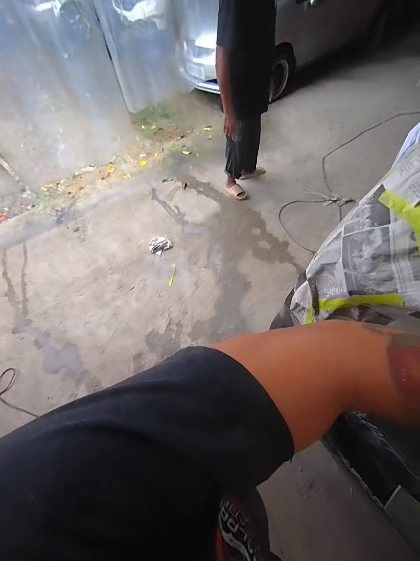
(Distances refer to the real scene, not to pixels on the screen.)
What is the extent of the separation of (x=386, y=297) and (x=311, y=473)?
118.1 cm

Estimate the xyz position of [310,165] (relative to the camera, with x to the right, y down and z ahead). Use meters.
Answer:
(0.979, -1.117, 2.191)

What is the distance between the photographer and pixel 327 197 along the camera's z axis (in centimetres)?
195.5

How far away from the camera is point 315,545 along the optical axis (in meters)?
0.94

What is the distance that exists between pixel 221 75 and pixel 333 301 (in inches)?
58.25

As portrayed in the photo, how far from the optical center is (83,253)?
1.80 meters

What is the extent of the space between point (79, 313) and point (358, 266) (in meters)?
1.74

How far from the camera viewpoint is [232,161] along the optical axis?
179.2cm

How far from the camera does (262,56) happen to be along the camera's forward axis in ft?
4.22

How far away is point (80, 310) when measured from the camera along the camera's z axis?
1617 millimetres

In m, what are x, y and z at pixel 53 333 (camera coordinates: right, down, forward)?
(-1.022, 0.343, 1.469)

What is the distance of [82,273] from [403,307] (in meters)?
1.89

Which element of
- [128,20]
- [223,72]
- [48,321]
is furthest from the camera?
[128,20]

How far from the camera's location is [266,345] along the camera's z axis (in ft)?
0.62

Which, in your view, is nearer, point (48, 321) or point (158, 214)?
point (48, 321)

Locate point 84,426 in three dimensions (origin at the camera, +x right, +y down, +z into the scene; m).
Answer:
(-0.066, 0.077, 0.118)

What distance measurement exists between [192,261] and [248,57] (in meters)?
1.24

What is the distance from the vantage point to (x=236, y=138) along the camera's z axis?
61.78 inches

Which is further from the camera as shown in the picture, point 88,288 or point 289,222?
point 289,222

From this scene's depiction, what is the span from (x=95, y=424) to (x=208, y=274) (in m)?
1.55

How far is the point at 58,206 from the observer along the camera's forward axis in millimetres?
2259

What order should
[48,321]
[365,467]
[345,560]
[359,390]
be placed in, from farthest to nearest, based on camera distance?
[48,321], [345,560], [365,467], [359,390]
